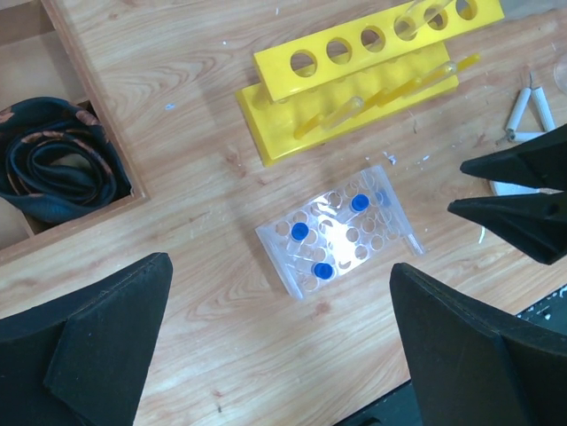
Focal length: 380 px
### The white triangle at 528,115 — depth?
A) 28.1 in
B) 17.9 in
B)

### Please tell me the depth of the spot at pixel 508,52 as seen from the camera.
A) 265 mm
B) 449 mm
B)

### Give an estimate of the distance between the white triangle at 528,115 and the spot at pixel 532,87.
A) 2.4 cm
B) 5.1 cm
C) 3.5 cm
C)

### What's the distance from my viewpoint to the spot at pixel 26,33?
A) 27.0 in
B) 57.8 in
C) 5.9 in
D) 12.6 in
D)

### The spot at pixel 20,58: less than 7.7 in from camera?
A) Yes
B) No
B)

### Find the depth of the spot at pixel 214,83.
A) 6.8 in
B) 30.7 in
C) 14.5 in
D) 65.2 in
C)

